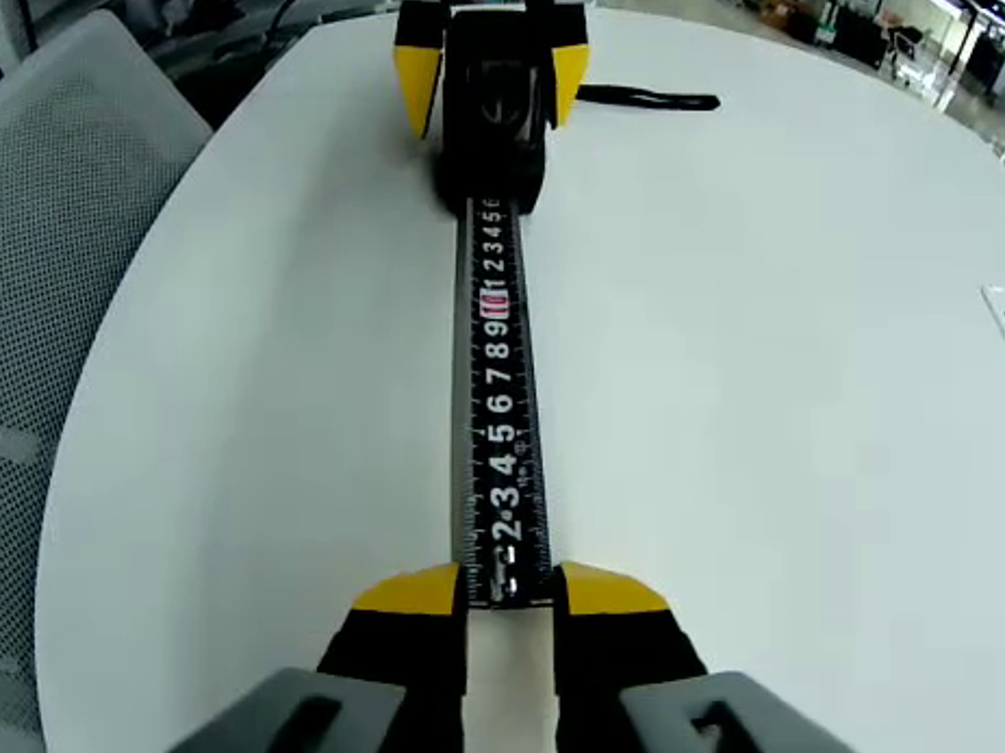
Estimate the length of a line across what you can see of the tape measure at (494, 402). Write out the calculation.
Actual size ≈ 2.3 cm
Opposite edges: (461, 403), (535, 402)
Size in pixels = √((535 − 461)² + (403 − 402)²) = 74 px
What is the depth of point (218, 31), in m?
0.709
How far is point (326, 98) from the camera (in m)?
0.290
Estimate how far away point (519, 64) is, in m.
0.162
